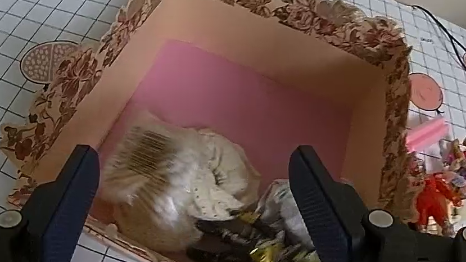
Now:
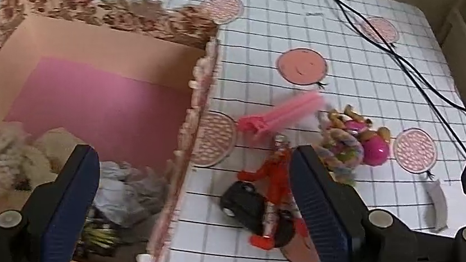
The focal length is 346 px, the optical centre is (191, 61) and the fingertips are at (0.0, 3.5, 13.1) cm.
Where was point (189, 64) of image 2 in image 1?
[348, 77]
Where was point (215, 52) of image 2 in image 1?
[406, 73]
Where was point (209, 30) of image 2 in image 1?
[391, 46]
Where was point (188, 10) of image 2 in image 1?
[378, 23]
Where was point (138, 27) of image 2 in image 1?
[313, 28]
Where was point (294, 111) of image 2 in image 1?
[429, 137]
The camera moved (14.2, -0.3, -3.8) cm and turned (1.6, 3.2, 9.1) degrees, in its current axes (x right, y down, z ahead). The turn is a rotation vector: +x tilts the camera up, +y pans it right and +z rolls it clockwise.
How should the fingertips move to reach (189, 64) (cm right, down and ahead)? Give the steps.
In image 1: (348, 77)
Lens distortion: too large to triangulate
Depth by eye ≈ 35.8 cm
Right of the camera = (x - centre x) × depth / focal length = (189 - 191) × 35.8 / 346 = -0.2 cm
Down from the camera = (y - centre y) × depth / focal length = (64 - 61) × 35.8 / 346 = 0.3 cm
Offset = (right, down, depth) - fingertips = (-0.2, 0.3, 35.8) - (0.0, 3.5, 13.1) = (-0.2, -3.2, 22.7) cm
Between the fingers? no
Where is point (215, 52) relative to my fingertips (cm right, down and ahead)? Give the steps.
In image 1: (406, 73)
Lens distortion: too large to triangulate
Depth by eye ≈ 29.4 cm
Right of the camera = (x - centre x) × depth / focal length = (215 - 191) × 29.4 / 346 = 2.0 cm
Down from the camera = (y - centre y) × depth / focal length = (52 - 61) × 29.4 / 346 = -0.8 cm
Offset = (right, down, depth) - fingertips = (2.0, -0.8, 29.4) - (0.0, 3.5, 13.1) = (2.0, -4.3, 16.3) cm
Between the fingers? no
